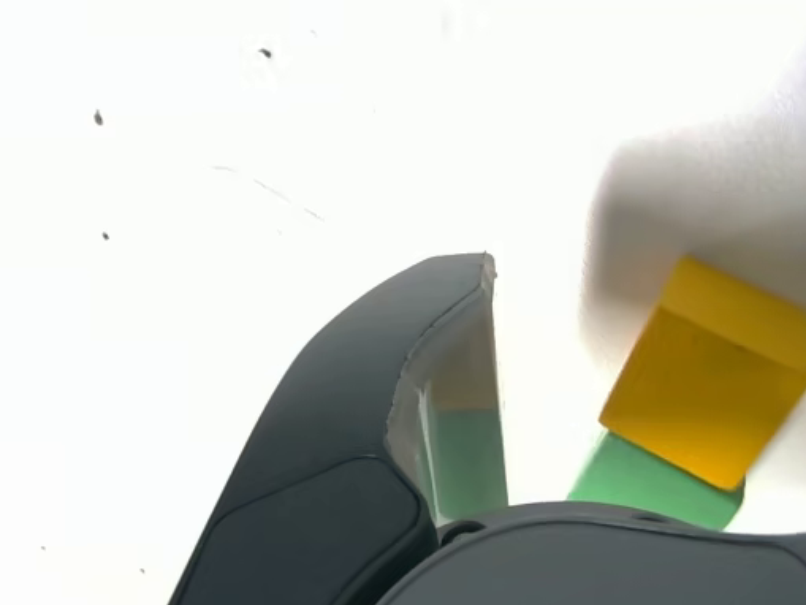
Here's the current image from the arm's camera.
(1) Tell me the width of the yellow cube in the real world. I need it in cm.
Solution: 3.9 centimeters
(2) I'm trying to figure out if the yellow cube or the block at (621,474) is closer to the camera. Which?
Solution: The yellow cube
